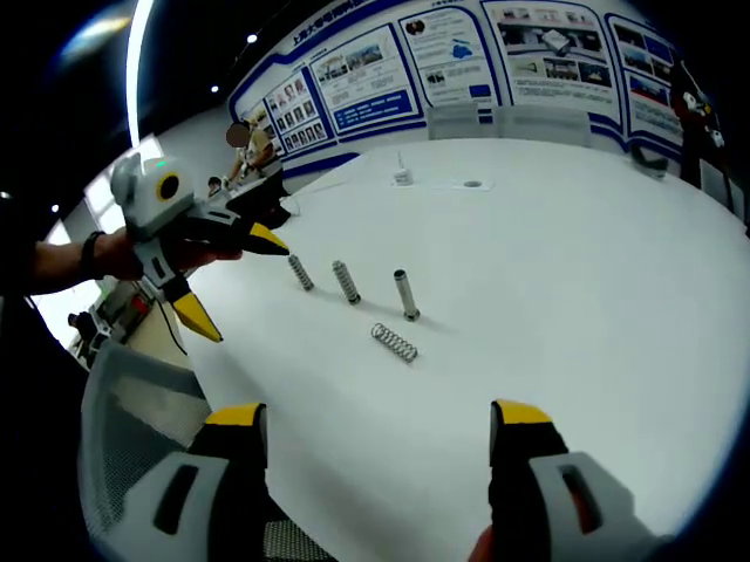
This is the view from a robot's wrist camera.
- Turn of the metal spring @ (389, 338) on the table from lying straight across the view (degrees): 50
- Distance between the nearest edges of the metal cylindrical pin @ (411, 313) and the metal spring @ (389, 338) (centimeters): 2
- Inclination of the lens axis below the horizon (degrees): 37
